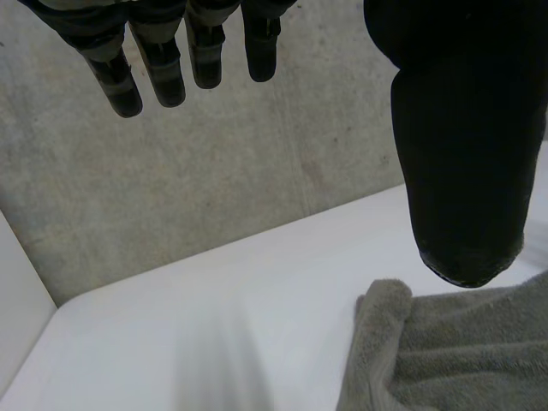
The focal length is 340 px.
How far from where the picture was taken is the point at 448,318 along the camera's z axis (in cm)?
38.0

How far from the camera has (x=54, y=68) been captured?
576 millimetres

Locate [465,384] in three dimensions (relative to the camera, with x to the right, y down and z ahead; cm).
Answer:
(17.9, 16.5, 31.2)

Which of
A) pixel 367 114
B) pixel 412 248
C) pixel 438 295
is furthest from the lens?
pixel 367 114

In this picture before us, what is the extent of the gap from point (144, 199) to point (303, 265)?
1.143ft

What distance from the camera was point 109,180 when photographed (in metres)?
0.65

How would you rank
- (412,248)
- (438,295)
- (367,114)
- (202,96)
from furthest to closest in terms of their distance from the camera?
(367,114)
(202,96)
(412,248)
(438,295)

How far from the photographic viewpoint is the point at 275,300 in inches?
20.47

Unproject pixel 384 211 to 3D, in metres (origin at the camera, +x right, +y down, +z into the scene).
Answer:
(0.232, 0.008, 0.708)

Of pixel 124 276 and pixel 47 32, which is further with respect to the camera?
pixel 124 276

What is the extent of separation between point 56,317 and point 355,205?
0.66m

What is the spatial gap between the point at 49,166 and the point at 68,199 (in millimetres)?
70

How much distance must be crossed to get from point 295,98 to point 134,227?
1.409ft

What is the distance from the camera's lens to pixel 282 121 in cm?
70.7

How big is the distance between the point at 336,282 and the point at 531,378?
261mm

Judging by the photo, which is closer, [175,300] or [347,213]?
[175,300]

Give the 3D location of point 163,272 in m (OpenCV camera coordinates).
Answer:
(-0.230, 0.134, 0.696)

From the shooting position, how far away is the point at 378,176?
0.80 meters

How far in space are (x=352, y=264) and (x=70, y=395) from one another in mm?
445

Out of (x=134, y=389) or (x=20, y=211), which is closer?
(x=134, y=389)

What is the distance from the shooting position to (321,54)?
68.8cm

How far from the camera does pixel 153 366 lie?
451mm

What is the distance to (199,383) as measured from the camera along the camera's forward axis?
40.3 centimetres
